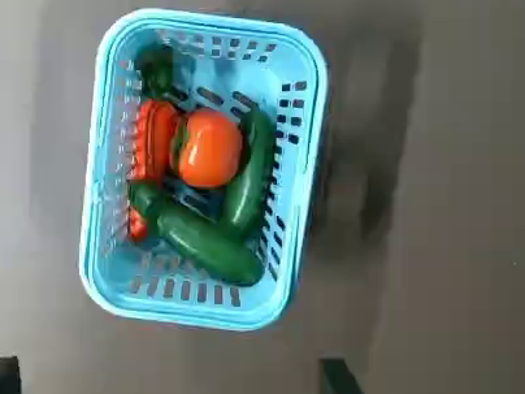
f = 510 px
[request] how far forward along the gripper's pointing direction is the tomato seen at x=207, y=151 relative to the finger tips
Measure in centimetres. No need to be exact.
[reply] About 37 centimetres.
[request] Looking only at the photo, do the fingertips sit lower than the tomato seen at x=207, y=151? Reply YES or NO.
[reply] YES.
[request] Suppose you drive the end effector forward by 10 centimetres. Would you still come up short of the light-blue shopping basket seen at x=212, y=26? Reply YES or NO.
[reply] YES
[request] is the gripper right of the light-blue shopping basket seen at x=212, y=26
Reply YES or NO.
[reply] NO
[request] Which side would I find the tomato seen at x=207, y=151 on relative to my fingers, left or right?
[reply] Pretty sure it's right.
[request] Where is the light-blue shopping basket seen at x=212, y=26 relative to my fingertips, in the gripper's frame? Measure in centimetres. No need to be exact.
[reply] The gripper should go 2 centimetres to the right, 16 centimetres up and 29 centimetres forward.
